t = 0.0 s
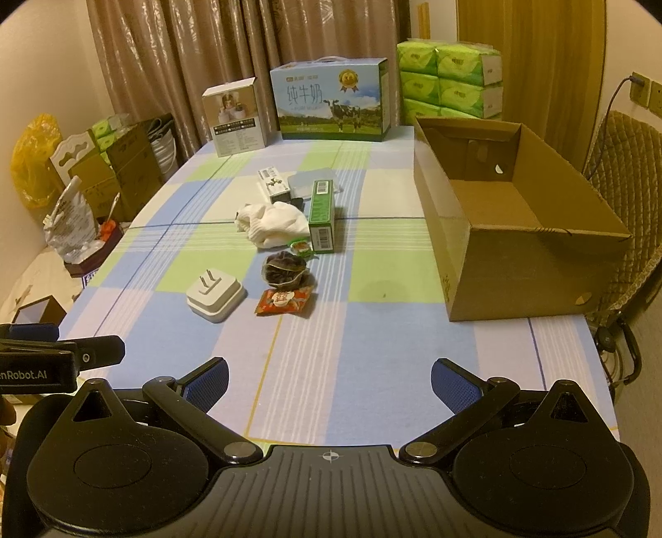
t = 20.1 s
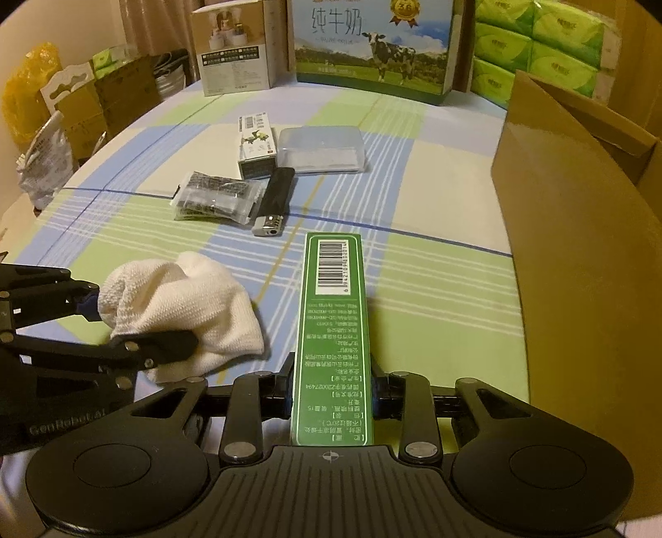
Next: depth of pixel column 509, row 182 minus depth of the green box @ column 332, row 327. 12.4 cm.
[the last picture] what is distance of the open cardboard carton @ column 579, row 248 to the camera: 12.4 cm.
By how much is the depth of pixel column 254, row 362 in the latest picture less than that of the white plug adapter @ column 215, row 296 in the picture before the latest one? 17.8 cm.
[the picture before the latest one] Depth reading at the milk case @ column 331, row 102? 64.9 cm.
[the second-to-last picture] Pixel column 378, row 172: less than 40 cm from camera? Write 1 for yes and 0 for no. 0
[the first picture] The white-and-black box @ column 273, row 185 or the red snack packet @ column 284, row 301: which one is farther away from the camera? The white-and-black box.
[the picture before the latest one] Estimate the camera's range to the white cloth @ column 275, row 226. 42.9 cm.
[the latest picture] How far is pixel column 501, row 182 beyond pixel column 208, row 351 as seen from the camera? 9.7 cm.
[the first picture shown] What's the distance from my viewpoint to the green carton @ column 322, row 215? 40.6 cm.
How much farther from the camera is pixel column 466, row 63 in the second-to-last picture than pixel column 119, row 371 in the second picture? 38.9 cm.
